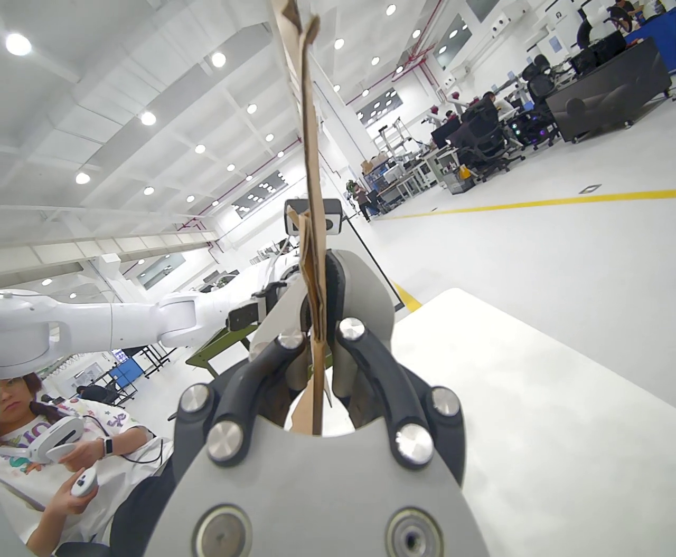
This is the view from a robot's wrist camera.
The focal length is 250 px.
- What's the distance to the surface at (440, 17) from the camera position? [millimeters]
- I'd estimate 4939 millimeters.
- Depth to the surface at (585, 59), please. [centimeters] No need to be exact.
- Its depth is about 203 centimeters.
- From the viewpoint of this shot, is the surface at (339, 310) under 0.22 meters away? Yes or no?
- yes
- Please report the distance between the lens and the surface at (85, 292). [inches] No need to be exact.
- It's roughly 194 inches from the lens.
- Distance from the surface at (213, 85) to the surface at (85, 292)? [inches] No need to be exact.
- Roughly 188 inches.
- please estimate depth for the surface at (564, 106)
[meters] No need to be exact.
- The surface at (564, 106) sits about 2.29 meters away.
